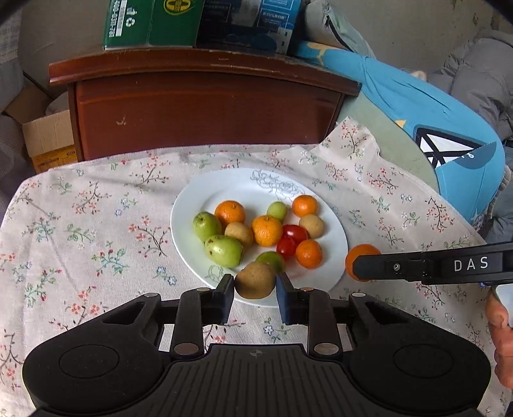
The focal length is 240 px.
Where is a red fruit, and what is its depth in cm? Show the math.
Pixel: (285, 246)
Opposite edges: (279, 241), (294, 253)
Apparent size = √((294 − 279)² + (253 − 241)²) = 19 px
Real size ≈ 2.0 cm
Depth = focal length × real size ÷ apparent size = 240 × 2.0 ÷ 19 = 25.3 cm
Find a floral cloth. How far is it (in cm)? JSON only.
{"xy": [86, 241], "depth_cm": 20.6}
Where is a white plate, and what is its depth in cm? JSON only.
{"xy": [255, 189], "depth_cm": 32.0}
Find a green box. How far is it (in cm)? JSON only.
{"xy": [155, 31], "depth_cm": 18.7}
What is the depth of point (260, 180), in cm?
32.6
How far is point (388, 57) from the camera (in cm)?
74.4
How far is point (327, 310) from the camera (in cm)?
8.6
